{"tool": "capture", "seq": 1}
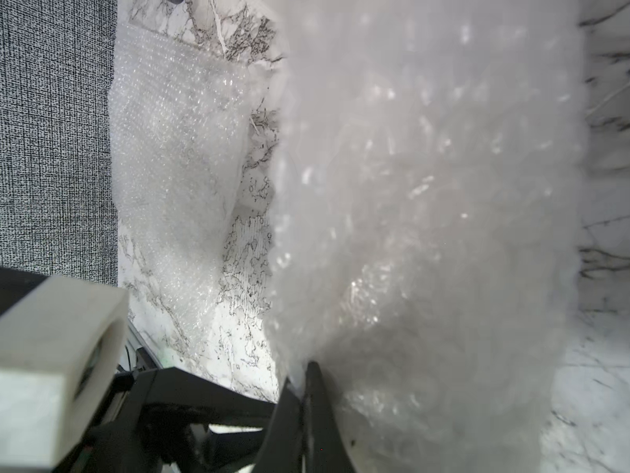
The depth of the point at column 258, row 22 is 23 centimetres.
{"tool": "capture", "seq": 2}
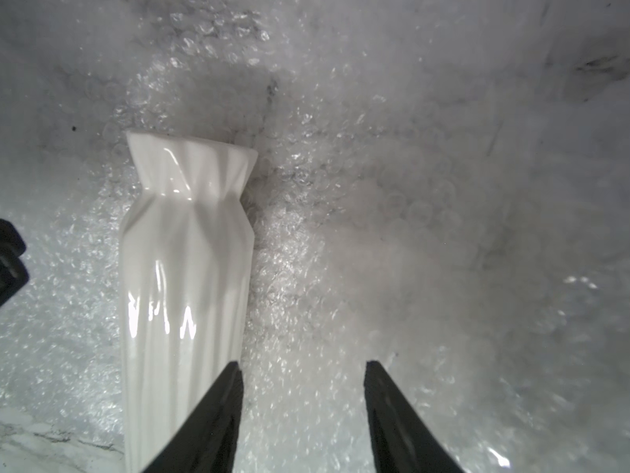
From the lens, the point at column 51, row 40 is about 14 centimetres away.
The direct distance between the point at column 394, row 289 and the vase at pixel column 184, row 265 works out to 11 centimetres.
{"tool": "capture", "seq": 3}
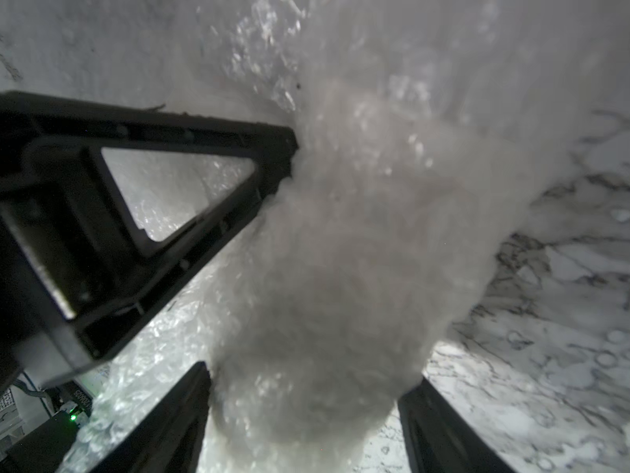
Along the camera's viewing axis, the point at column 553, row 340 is 9 centimetres out.
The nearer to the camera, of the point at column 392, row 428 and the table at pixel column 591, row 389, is the table at pixel column 591, row 389.
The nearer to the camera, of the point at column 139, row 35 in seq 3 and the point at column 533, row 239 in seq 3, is the point at column 533, row 239 in seq 3.
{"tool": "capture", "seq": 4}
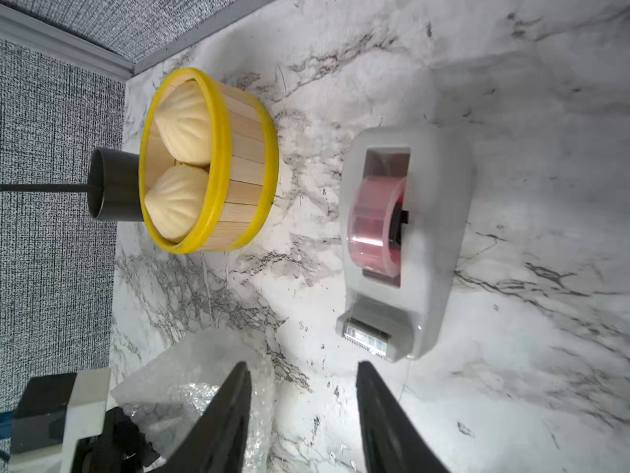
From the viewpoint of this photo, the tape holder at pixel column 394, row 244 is 13 centimetres away.
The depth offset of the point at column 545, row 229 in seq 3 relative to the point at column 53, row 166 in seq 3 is 4 centimetres.
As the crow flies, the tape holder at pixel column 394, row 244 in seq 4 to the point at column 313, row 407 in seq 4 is 16 centimetres.
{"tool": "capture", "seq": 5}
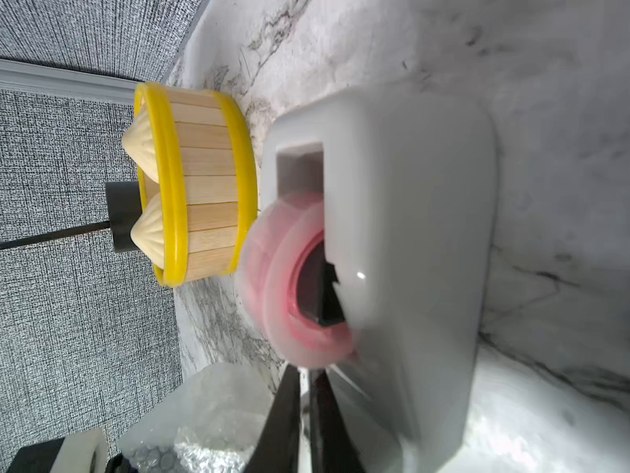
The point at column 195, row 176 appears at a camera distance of 17 centimetres.
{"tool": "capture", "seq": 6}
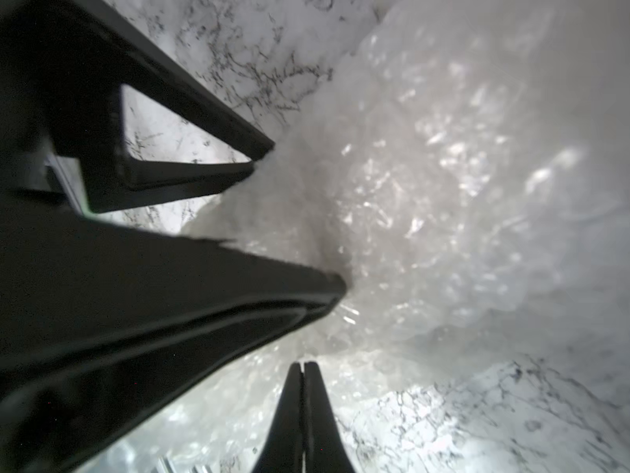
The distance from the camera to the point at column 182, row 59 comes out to 18 centimetres.
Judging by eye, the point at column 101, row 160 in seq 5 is 55 centimetres from the camera.
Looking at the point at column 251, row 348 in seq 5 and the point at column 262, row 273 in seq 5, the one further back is the point at column 251, row 348 in seq 5.
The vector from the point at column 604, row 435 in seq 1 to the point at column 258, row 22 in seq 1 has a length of 32 centimetres.
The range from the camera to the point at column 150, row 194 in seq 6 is 10 centimetres.
